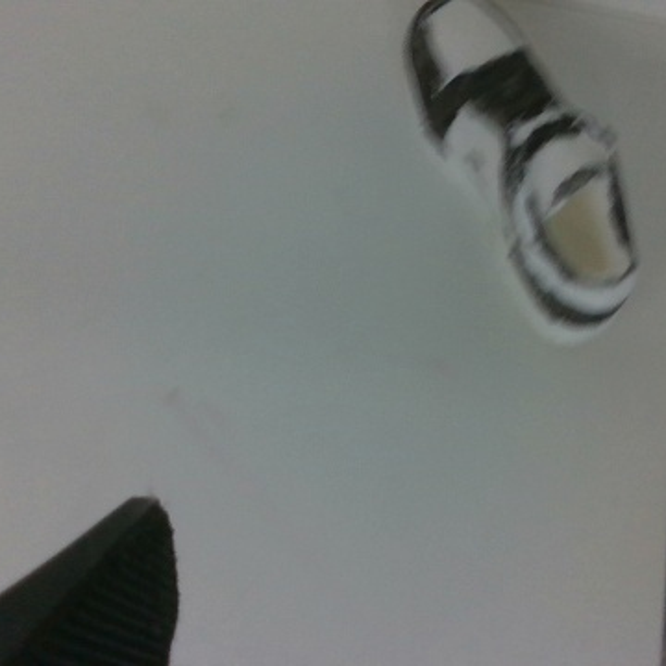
Please estimate how far the shoe at x=522, y=165 lies ahead of the gripper tips along its pointing axis. [metres] Use a full sentence.
The remaining forward travel before the fingers are even with the shoe at x=522, y=165 is 0.247 meters.

quick check: the shoe at x=522, y=165 left or right of the tool tip
Use a full sentence.
Compared with the jaws, the shoe at x=522, y=165 is off to the right.

Which direction along the image's vertical axis must the gripper shift to point at the shoe at x=522, y=165? Use a full sentence.
To line up on the shoe at x=522, y=165, the camera view shows the gripper should go up.

